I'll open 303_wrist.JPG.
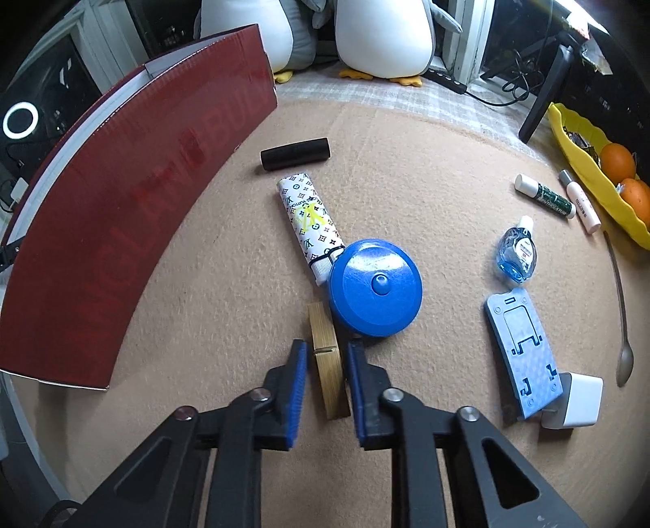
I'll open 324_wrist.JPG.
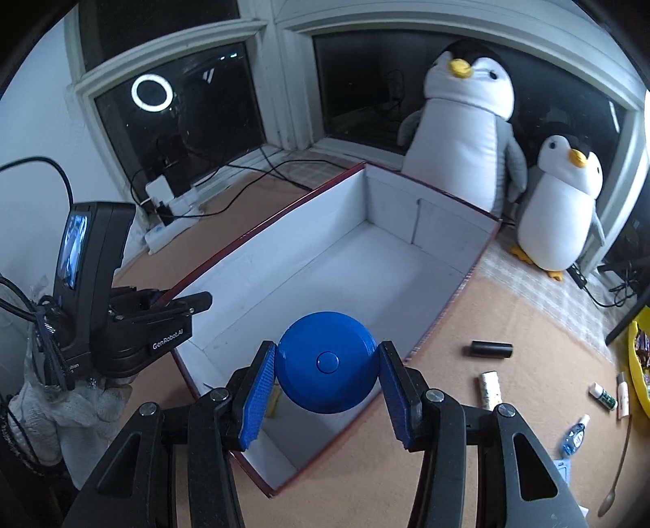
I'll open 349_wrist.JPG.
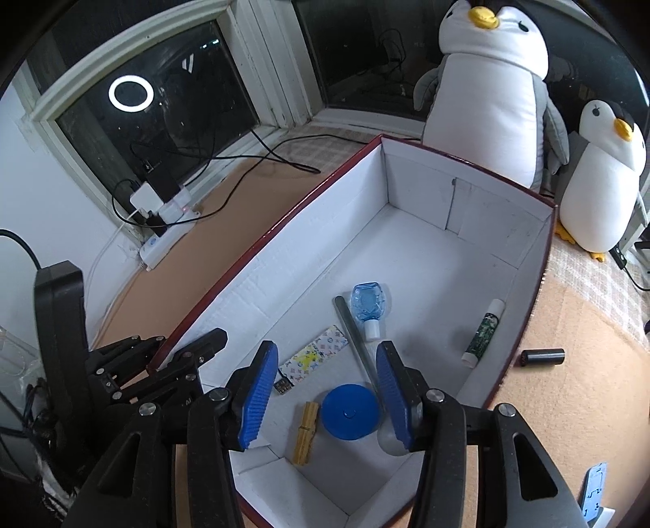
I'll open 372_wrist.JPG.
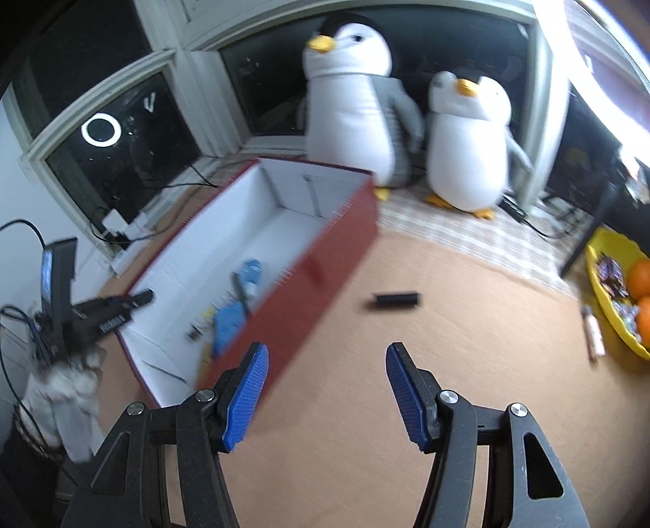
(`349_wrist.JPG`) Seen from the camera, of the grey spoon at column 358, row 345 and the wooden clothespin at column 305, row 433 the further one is the grey spoon.
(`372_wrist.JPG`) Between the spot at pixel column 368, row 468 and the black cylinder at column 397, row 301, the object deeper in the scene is the black cylinder at column 397, row 301.
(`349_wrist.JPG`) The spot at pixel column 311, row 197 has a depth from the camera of 20.0 cm.
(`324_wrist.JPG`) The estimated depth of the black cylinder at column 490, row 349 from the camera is 22.3 cm.
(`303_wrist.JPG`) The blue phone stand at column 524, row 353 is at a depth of 10.7 cm.
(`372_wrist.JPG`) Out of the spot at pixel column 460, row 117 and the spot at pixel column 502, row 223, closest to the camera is the spot at pixel column 460, row 117.
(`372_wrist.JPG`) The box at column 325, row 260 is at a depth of 23.5 cm.
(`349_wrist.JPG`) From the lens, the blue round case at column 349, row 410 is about 19.0 cm away.
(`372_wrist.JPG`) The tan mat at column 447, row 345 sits 23.7 cm from the camera.
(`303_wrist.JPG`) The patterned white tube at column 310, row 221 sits 14.6 cm from the camera.
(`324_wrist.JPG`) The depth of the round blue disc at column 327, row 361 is 10.9 cm.
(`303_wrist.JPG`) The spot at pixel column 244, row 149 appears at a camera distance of 19.4 cm.
